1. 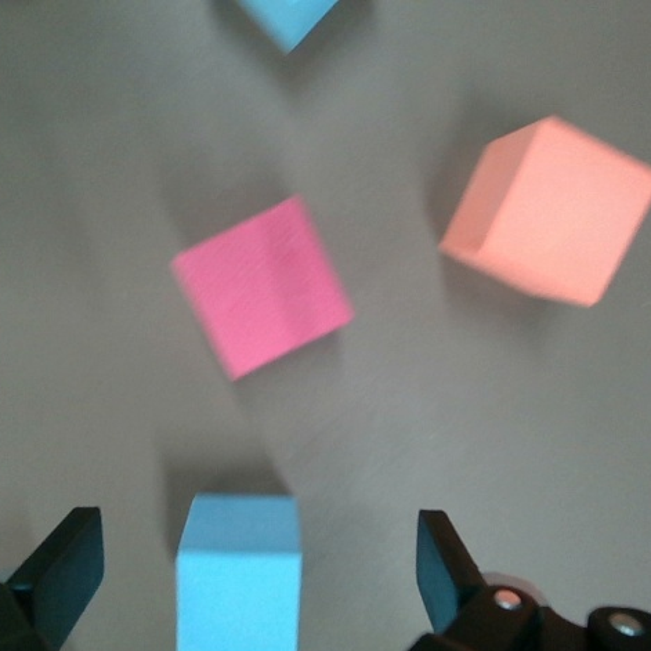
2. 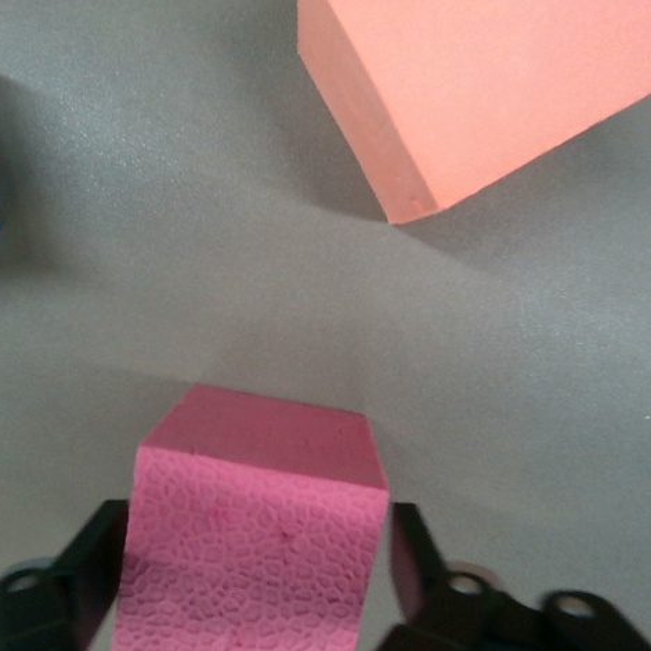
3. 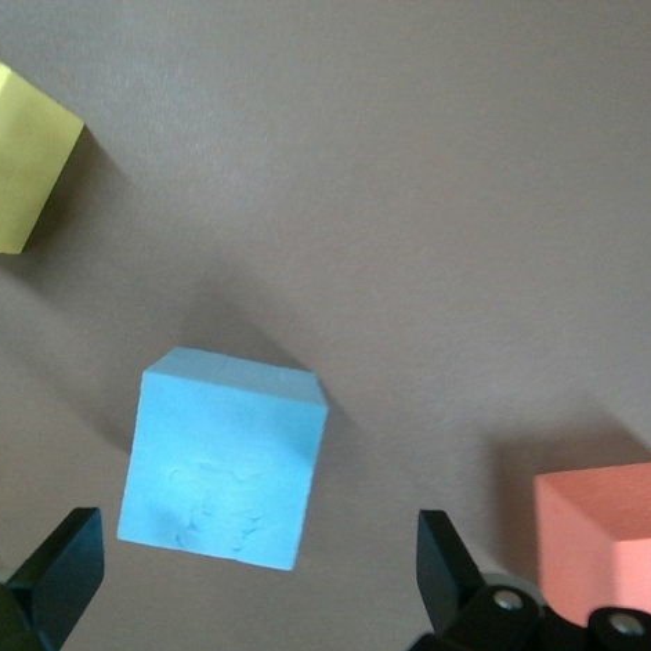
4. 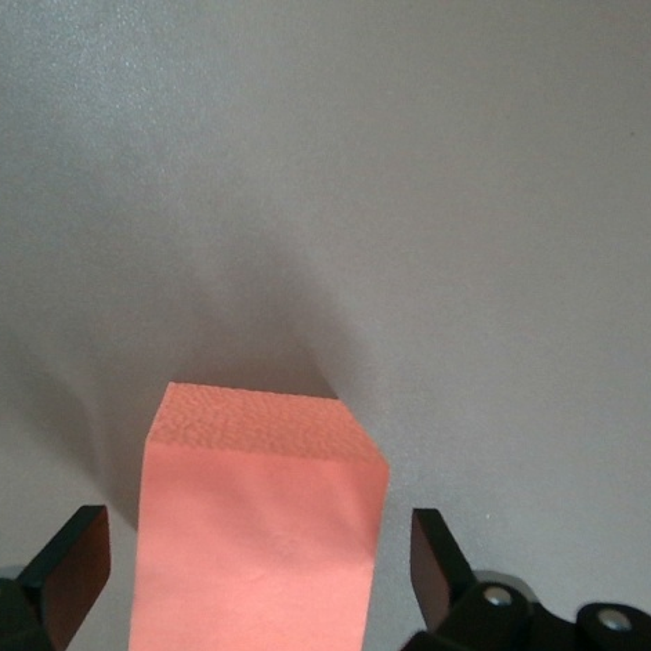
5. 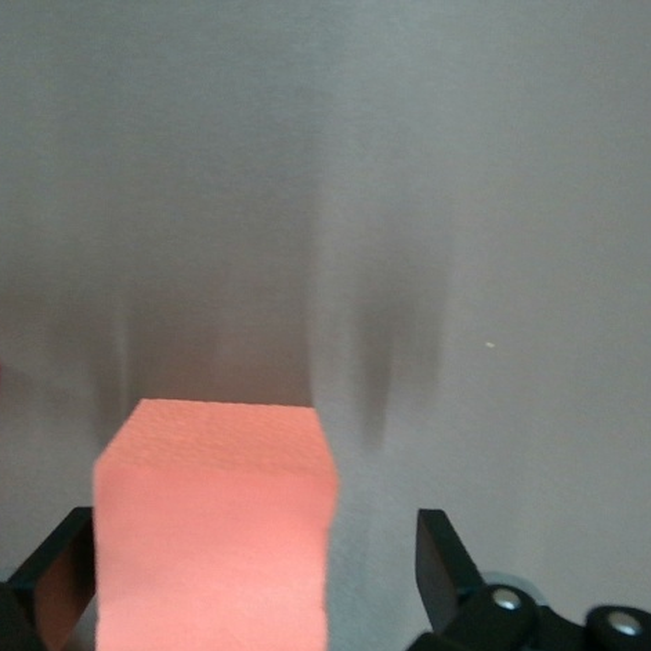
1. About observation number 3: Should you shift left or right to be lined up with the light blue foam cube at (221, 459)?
left
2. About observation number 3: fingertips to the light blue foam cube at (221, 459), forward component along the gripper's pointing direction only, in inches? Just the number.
0.5
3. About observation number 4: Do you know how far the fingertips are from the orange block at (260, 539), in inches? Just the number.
1.5
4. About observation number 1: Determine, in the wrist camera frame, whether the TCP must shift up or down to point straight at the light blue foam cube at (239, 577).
down
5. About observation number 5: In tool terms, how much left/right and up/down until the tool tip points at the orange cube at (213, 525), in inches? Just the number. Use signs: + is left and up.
(+0.3, +0.9)
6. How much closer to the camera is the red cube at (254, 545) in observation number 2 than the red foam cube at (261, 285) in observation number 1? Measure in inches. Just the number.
4.2
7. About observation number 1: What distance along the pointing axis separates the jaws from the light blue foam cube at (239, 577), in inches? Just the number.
3.3
